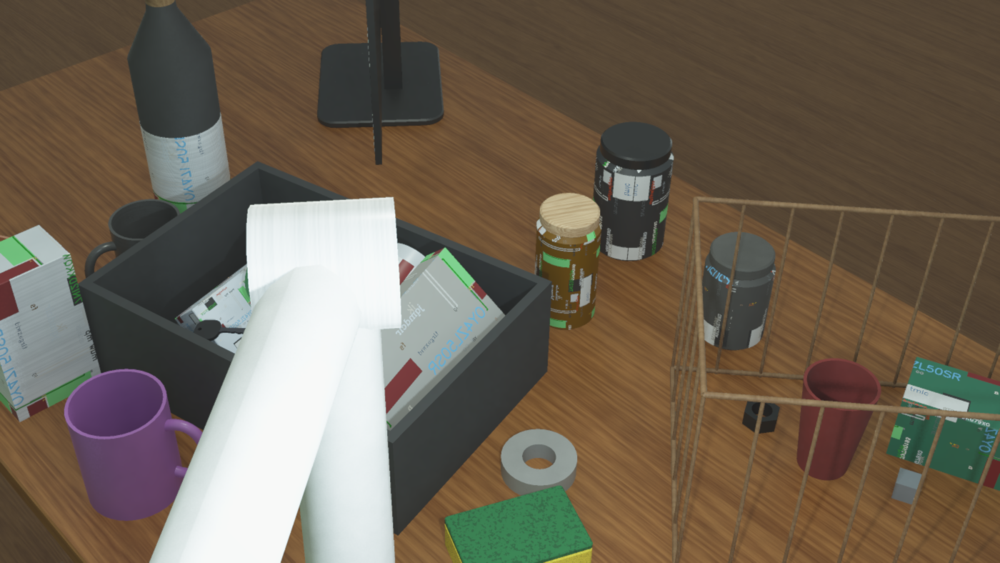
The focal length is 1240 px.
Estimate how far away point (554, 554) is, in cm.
105.7
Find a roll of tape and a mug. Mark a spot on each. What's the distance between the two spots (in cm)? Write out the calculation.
Roll of tape: at (538, 448), depth ≈ 118.4 cm
Mug: at (133, 458), depth ≈ 108.1 cm
Gap across the image ≈ 35.6 cm
Depth gap = 118.4 − 108.1 = 10.3 cm
Straight-line distance = √(gap across the image² + depth gap²) = √(35.6² + 10.3²) = 37.1 cm
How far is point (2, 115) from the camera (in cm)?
166.3
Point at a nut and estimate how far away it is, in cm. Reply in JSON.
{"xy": [766, 421], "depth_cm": 121.2}
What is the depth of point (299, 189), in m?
1.338
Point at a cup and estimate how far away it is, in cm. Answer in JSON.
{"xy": [835, 421], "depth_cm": 111.6}
